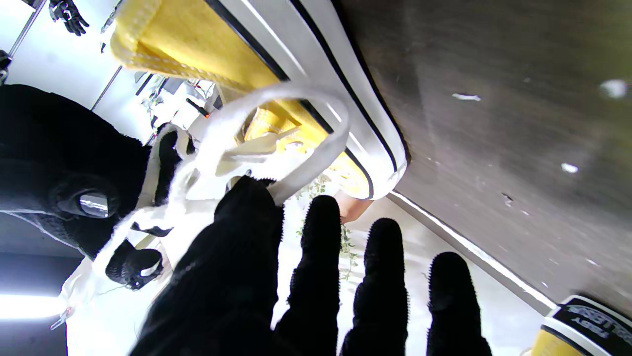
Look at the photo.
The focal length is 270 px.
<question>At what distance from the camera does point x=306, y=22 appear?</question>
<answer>0.093 m</answer>
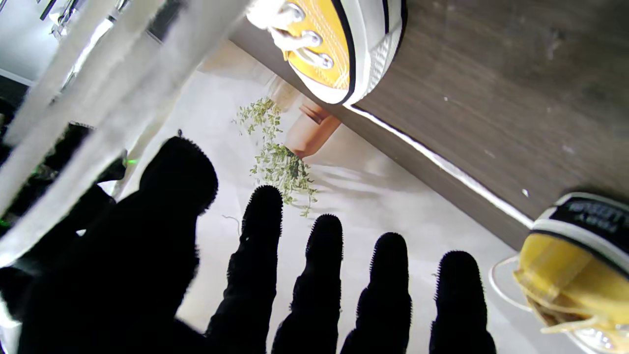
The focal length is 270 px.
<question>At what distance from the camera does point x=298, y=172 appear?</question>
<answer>0.511 m</answer>
